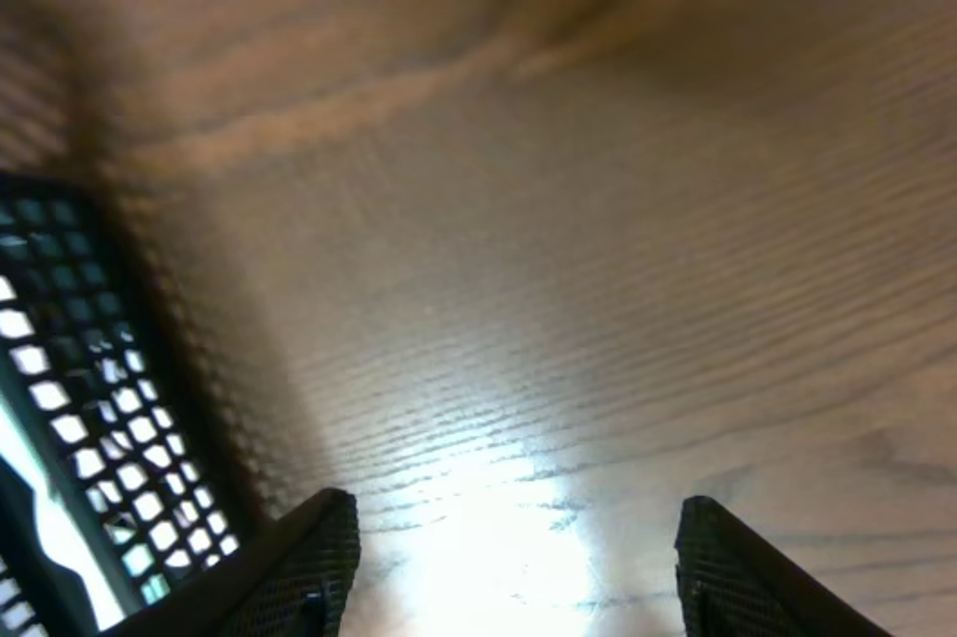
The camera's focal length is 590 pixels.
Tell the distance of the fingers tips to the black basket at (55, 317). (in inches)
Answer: The gap is 7.4 inches.
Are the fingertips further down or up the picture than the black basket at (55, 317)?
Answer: The fingertips are further down in the picture.
